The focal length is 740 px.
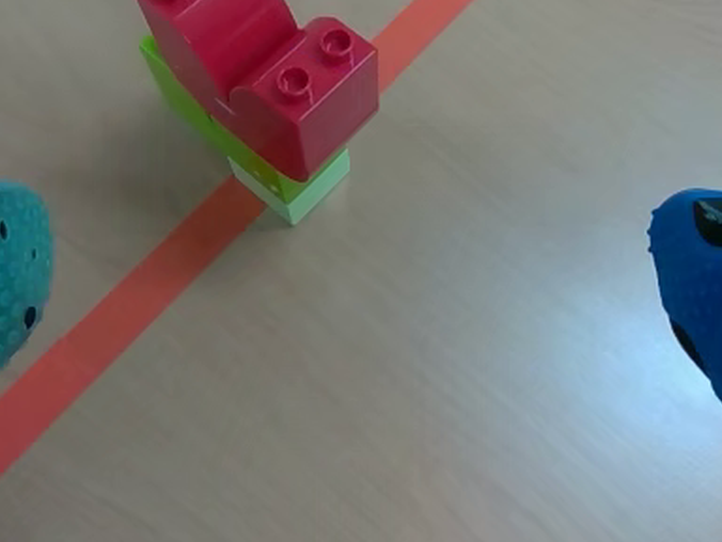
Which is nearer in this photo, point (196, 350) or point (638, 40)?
point (196, 350)

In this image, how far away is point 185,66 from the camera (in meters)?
0.22

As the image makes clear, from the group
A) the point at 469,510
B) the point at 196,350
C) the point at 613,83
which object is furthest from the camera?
the point at 613,83

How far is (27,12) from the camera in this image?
0.33 meters

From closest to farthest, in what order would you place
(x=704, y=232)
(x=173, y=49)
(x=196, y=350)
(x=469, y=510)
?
(x=704, y=232) < (x=173, y=49) < (x=469, y=510) < (x=196, y=350)

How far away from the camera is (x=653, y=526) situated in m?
0.25

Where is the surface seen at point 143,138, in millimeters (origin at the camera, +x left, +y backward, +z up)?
(88, -302, 54)

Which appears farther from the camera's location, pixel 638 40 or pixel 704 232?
pixel 638 40

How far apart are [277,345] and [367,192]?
6.8 centimetres

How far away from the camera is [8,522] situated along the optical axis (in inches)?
10.23

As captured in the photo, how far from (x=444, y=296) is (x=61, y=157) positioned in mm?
163

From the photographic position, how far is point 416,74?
12.02 inches

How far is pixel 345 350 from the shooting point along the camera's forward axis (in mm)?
271

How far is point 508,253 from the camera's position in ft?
0.92

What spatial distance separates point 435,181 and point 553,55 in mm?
80

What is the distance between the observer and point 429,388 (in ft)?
0.87

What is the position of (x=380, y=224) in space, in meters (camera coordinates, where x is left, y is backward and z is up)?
(-0.008, -0.285, 0.018)

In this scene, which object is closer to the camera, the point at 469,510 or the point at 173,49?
the point at 173,49

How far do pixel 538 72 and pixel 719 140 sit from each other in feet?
0.26

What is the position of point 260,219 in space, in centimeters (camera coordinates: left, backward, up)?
(3.8, -28.9, 2.0)

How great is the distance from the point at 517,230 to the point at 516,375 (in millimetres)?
56

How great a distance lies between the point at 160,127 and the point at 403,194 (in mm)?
103

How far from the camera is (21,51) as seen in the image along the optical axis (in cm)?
31.8
